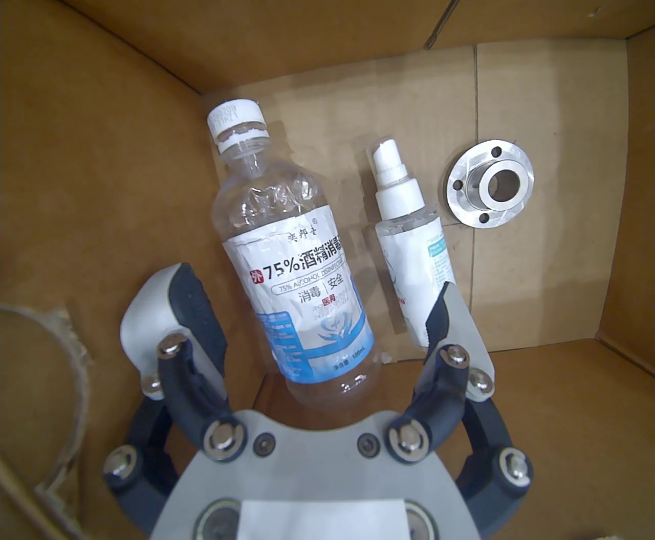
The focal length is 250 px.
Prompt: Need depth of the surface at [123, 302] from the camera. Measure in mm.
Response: ~96 mm.

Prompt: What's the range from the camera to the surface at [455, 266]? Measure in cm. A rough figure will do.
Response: ~18 cm.

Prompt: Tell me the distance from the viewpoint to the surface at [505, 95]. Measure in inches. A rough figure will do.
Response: ~6 in.

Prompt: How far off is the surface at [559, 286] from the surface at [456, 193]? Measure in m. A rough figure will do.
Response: ~0.12 m.

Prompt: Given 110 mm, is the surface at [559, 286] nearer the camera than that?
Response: No.

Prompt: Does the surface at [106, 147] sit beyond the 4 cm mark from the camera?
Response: Yes.

